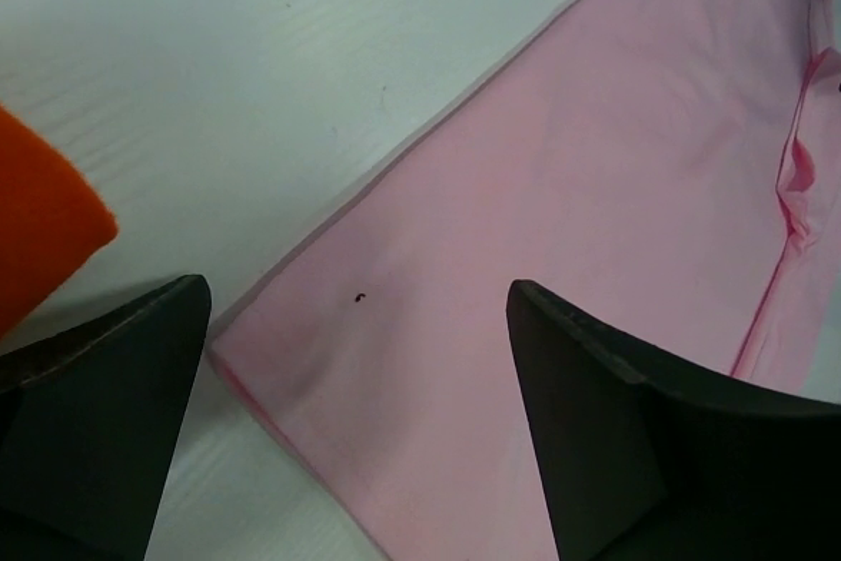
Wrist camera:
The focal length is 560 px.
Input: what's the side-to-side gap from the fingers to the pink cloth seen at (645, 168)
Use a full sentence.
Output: The lateral move that lines the hand up with the pink cloth is 14.7 cm to the right.
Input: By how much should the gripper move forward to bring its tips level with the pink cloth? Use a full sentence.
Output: The axial distance from the jaws to the pink cloth is 12.9 cm.
